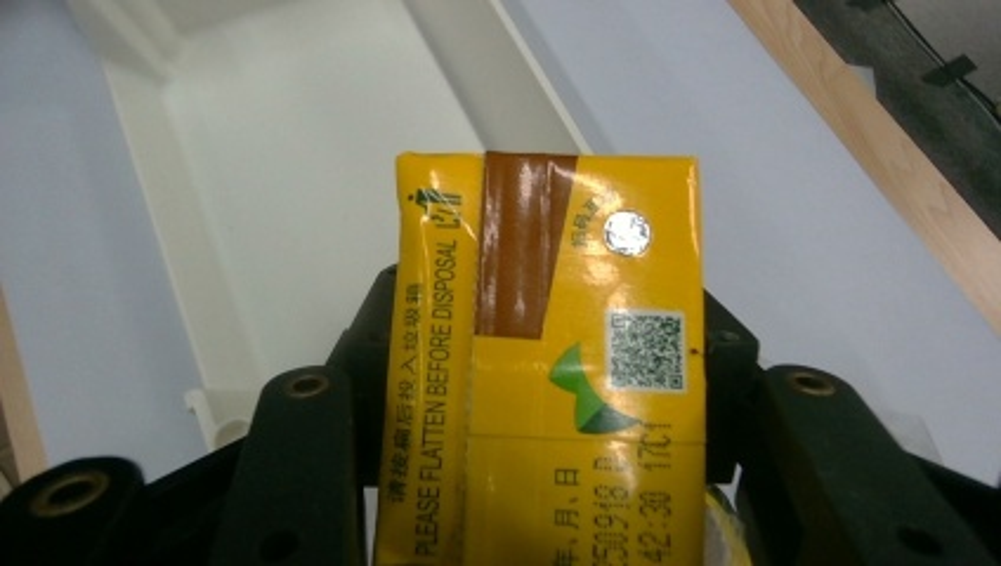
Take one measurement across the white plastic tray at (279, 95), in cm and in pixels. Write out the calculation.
True size ≈ 21.8 cm
Edges: (154, 220), (557, 103)
Apparent size = √((557 − 154)² + (220 − 103)²) = 420 px
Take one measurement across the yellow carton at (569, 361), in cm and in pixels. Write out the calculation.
True size ≈ 4.5 cm
Edges: (392, 357), (701, 364)
Apparent size = √((701 − 392)² + (364 − 357)²) = 309 px
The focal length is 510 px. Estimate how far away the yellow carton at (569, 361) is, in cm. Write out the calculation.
Distance = focal length × true size / apparent size = 510 × 4.5 / 309 = 7.4 cm
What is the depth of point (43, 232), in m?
0.293
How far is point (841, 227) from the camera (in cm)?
31.7
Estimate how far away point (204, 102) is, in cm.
31.9
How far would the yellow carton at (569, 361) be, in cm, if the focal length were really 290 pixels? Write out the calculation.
Distance = focal length × true size / apparent size = 290 × 4.5 / 309 = 4.2 cm
